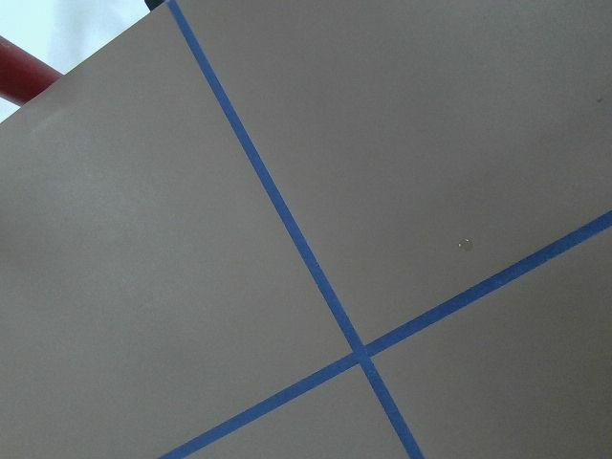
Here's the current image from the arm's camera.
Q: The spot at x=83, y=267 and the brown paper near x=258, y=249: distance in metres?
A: around 0.182 m
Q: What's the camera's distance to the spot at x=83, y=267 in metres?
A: around 0.436 m
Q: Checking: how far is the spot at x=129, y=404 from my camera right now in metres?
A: around 0.403 m
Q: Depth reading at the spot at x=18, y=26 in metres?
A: around 0.652 m
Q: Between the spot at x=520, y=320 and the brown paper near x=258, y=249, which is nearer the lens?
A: the spot at x=520, y=320
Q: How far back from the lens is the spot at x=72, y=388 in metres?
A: around 0.420 m
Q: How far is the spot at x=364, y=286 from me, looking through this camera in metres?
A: around 0.366 m
